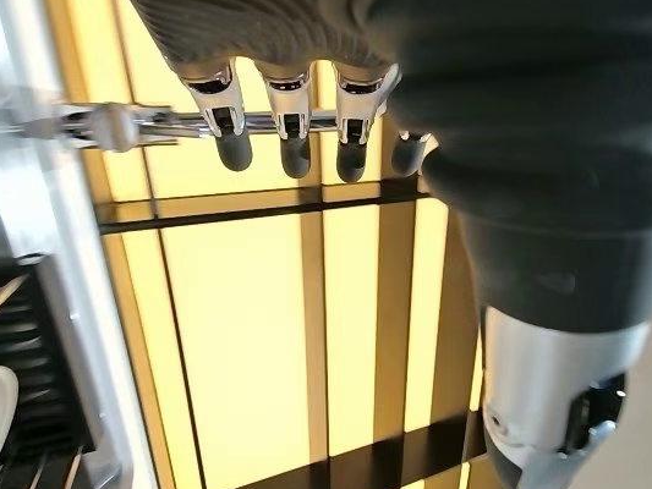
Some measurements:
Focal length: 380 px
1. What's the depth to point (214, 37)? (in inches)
~3.1 inches
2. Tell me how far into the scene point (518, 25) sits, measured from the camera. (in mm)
~44 millimeters
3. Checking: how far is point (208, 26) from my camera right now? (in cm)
~7.7 centimeters
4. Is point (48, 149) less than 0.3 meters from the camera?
no
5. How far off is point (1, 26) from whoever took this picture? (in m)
~0.339 meters
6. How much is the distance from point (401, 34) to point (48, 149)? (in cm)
~45.1 centimeters
